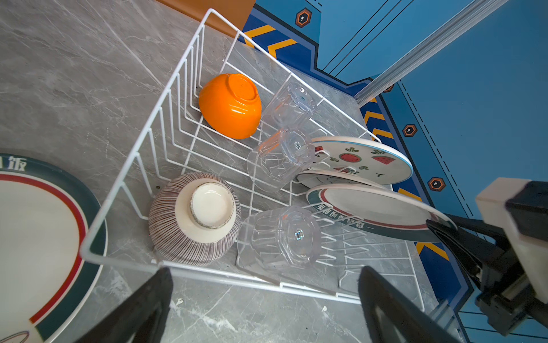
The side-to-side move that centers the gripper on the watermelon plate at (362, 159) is 6 inches right.
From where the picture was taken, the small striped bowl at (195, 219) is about 8 inches away.
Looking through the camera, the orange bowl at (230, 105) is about 12 inches away.
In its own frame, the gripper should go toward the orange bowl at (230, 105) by 2 inches left and 1 inch up.
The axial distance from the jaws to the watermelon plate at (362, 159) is 9 inches.
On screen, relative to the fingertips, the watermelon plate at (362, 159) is higher.
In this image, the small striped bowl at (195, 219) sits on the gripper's left.
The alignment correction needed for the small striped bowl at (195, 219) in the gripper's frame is 3 inches left and 2 inches down.
